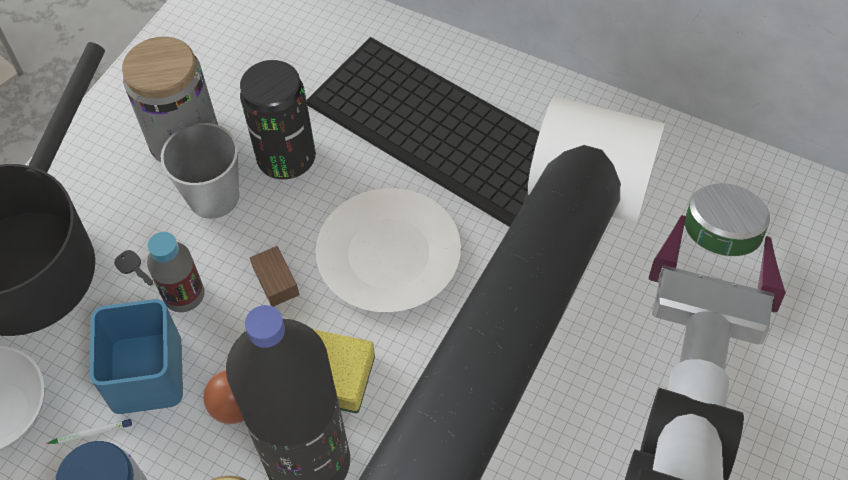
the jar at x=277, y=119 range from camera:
4.0 feet
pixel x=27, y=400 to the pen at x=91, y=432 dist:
0.3 feet
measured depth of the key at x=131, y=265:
4.2 feet
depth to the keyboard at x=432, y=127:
4.4 feet
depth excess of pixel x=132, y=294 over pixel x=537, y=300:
1.6 feet
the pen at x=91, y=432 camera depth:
3.8 feet
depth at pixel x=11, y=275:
4.1 feet
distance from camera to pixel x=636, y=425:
3.8 feet
